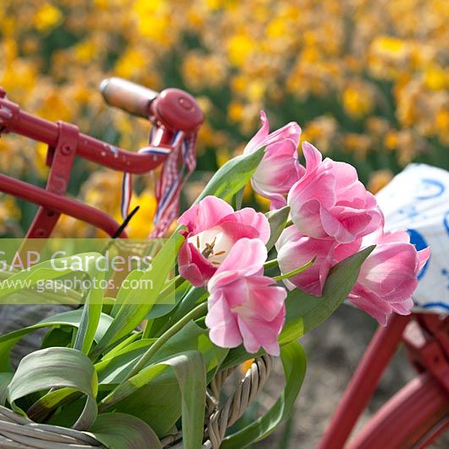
[request] Does the handlebar grip at (128, 96) measure less than 0.013 m from side to side? Answer yes or no.
[reply] no
[request] What depth does the camera see the red white and blue ribbon at (166, 177) at in m? A rough figure will do. Tell me briefly.
[reply] Estimated at 1.3 m.
